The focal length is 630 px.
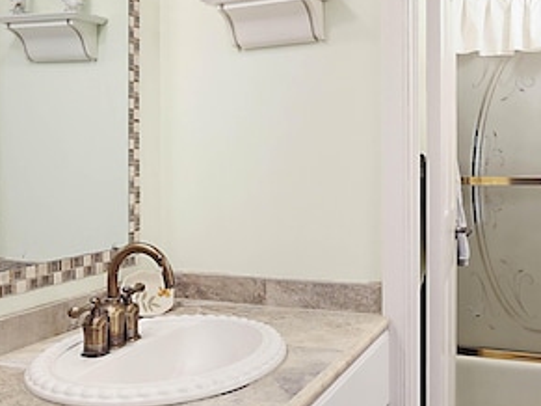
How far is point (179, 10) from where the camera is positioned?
1.81 metres

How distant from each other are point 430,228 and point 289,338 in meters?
0.57

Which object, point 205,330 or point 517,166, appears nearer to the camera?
point 205,330

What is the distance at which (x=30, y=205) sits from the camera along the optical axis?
1.45 meters

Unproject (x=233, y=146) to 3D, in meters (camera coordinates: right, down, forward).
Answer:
(-0.10, -0.16, 1.78)

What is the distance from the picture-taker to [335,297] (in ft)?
5.44

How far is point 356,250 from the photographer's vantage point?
1.65m

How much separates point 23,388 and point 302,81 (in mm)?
978

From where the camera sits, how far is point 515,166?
2975mm

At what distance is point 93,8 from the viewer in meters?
1.59

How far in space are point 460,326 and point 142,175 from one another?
6.44ft

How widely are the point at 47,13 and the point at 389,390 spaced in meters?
1.23

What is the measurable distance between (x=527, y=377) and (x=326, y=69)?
184 cm

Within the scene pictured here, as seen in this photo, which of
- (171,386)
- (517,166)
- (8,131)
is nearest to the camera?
(171,386)

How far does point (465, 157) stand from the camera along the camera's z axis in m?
3.06

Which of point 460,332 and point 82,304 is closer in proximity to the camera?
point 82,304

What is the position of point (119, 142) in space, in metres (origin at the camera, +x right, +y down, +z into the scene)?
(-0.39, -0.16, 1.69)

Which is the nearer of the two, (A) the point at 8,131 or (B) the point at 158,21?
(A) the point at 8,131

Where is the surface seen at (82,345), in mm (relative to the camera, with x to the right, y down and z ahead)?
(-377, 285, 1329)

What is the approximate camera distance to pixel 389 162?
156 cm

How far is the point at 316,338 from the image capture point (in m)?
1.40

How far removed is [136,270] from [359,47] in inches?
33.6

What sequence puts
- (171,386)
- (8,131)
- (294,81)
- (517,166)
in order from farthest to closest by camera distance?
(517,166) > (294,81) > (8,131) > (171,386)
